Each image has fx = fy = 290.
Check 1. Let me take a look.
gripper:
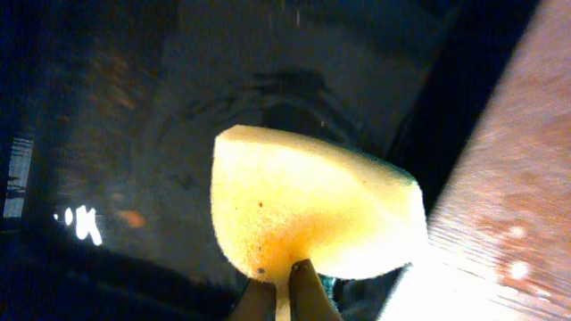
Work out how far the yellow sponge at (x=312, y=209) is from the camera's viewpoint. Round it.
7 cm
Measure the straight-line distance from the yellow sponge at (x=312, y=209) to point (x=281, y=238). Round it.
1 cm
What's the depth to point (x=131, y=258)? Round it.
16 cm
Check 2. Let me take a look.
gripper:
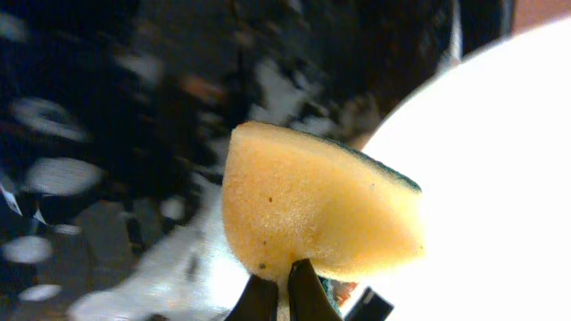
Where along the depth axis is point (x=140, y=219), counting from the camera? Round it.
10 cm
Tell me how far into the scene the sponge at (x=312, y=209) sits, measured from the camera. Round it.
7 cm
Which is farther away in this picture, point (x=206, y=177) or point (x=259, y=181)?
point (x=206, y=177)
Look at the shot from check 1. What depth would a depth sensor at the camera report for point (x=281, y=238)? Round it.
7 cm
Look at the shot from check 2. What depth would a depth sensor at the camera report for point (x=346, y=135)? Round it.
14 cm
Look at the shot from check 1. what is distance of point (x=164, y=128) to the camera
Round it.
14 cm
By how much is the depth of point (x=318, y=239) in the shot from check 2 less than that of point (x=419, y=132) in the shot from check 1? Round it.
7 cm
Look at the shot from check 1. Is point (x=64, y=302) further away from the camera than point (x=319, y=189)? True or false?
true
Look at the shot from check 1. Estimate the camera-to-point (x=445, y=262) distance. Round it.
16 cm
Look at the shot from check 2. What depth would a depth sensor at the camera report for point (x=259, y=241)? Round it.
7 cm
